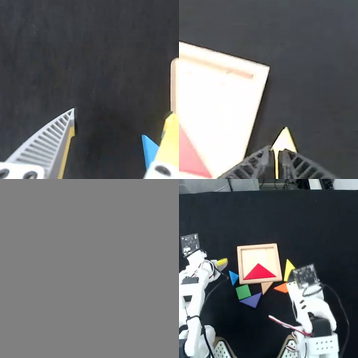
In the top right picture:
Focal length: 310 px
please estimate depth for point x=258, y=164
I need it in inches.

4.6

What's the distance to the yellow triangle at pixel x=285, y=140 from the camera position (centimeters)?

21.9

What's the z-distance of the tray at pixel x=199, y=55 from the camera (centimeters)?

26.0

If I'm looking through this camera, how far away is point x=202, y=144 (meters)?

0.216

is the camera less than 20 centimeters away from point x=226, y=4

nope

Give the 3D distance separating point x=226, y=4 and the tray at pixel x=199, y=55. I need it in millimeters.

73

